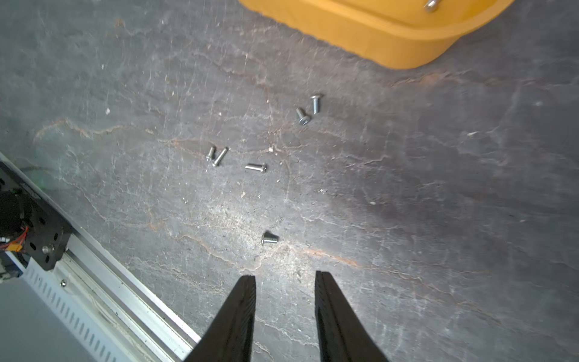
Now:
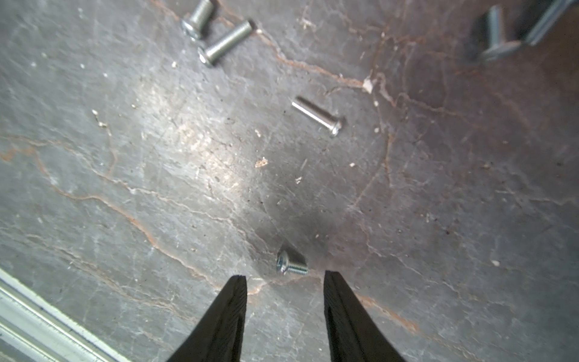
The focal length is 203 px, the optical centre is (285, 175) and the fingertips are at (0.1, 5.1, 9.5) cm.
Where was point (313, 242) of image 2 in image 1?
[276, 224]
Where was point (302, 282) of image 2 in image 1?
[279, 251]
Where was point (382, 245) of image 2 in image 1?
[308, 214]
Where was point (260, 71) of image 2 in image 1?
[233, 160]
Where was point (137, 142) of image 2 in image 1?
[198, 204]
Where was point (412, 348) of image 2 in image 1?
[364, 281]
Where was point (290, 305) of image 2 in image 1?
[279, 269]
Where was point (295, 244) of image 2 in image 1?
[269, 229]
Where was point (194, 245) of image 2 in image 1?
[225, 246]
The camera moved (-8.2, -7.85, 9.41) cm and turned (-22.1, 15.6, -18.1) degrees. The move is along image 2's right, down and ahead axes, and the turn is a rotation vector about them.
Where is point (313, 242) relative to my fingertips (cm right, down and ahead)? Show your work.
Match in image 1: (276, 224)
Lens distortion: small
With the camera's turn undone = (276, 224) rotated by (22.1, -15.6, 18.1) degrees = (216, 131)
Disparity in y = 131 - 242 = -111 px
Pixels from centre = 131 - 175 = -44 px
Depth = (focal length * move down - pixels from centre * move ahead) / disparity = (203 * (-7.85) - (-44) * 9.41) / (-111) = (-1593.55 - (-414.04)) / (-111) = -1179.51 / (-111) = 10.6 cm
Right of the camera ~ 1.5 cm
Down from the camera ~ 3.3 cm
From the fingertips = (right, down, depth) - fingertips = (1.5, 3.3, 10.6) - (0.1, 5.1, 9.5) = (1.4, -1.8, 1.1) cm
Between the fingers? no
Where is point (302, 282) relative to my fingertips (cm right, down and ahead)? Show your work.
Match in image 1: (279, 251)
Lens distortion: small
With the camera's turn undone = (279, 251) rotated by (22.1, -15.6, 18.1) degrees = (213, 158)
Disparity in y = 158 - 282 = -124 px
Pixels from centre = 158 - 175 = -17 px
Depth = (focal length * move down - pixels from centre * move ahead) / disparity = (203 * (-7.85) - (-17) * 9.41) / (-124) = (-1593.55 - (-159.97)) / (-124) = -1433.58 / (-124) = 11.6 cm
Right of the camera ~ 1.0 cm
Down from the camera ~ 5.7 cm
From the fingertips = (right, down, depth) - fingertips = (1.0, 5.7, 11.6) - (0.1, 5.1, 9.5) = (0.9, 0.6, 2.1) cm
Between the fingers? no
